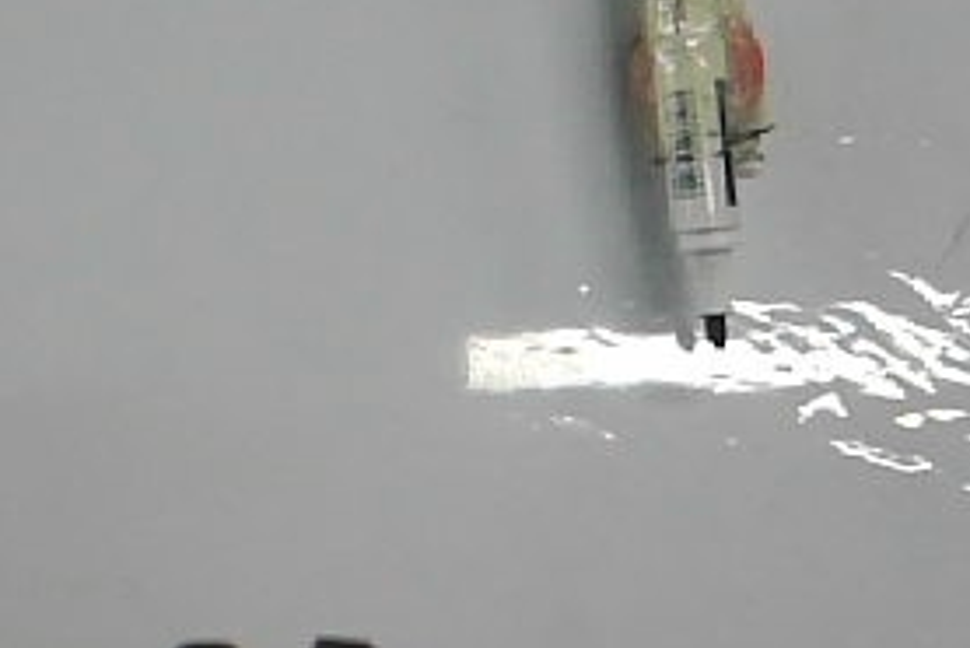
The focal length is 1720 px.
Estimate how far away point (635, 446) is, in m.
0.391
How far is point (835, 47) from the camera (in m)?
0.396
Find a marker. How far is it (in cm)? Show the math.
Location: (684, 85)
Endpoints: (641, 42), (731, 28)
Size in pixels = sqrt((731 - 641)^2 + (42 - 28)^2) = 91 px
Actual size: about 1.9 cm
Distance from the camera = focal length * actual size / size in pixels = 1720 * 1.9 / 91 = 35.9 cm
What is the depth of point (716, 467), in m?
0.390
